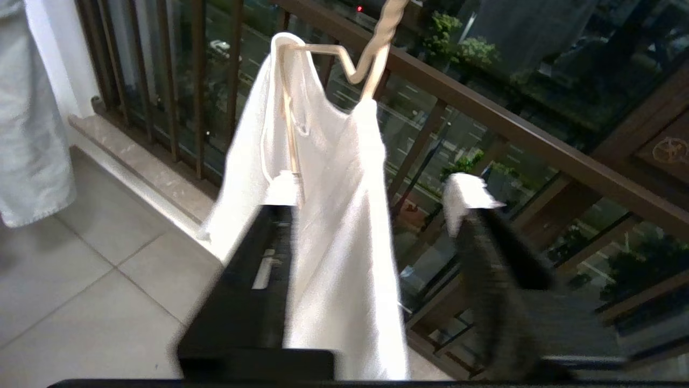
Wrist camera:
Query: Compare the depth of the point at (202, 109) and the point at (395, 62). Which is farther? Reply in plain English.
Result: Between the point at (202, 109) and the point at (395, 62), the more distant from the lens is the point at (202, 109).
Query: Let me know whether the point at (204, 18) is farther from the camera than 2000 mm. Write 1 for yes and 0 for no.
Result: 0
Query: Compute the depth of the point at (416, 147) in camera coordinates. Reply in plain English.
Result: The point at (416, 147) is at a depth of 724 mm.
Query: Camera distance of the point at (430, 335)? Reply in plain English.
Result: The scene depth at the point at (430, 335) is 1089 mm.
Query: depth from camera for the point at (345, 92)
Reply in plain English.
Result: The camera sees the point at (345, 92) at a depth of 744 mm.
Query: What's the depth to the point at (572, 152)? Reply in plain English.
Result: The camera's distance to the point at (572, 152) comes out to 511 mm.
Query: I'd like to know the distance between the point at (416, 147) and the point at (395, 62). Reply in plain English.
Result: Going straight from the point at (416, 147) to the point at (395, 62) covers 200 mm.
